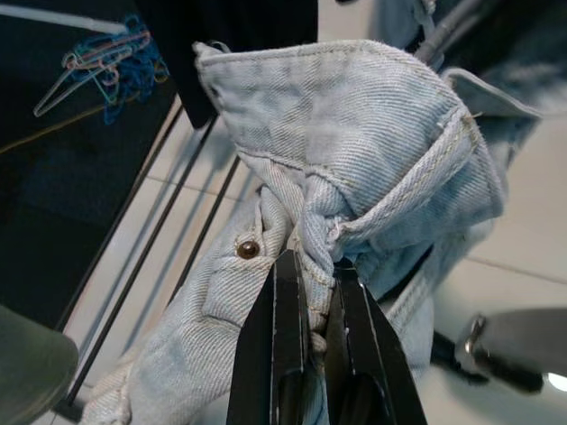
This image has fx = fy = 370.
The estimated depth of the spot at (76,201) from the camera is 1014 mm.
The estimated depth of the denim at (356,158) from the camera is 85 mm.
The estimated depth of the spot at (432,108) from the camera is 84 mm.
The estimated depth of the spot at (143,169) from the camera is 1021 mm.
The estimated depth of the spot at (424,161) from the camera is 85 mm.
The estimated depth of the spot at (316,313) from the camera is 88 mm.
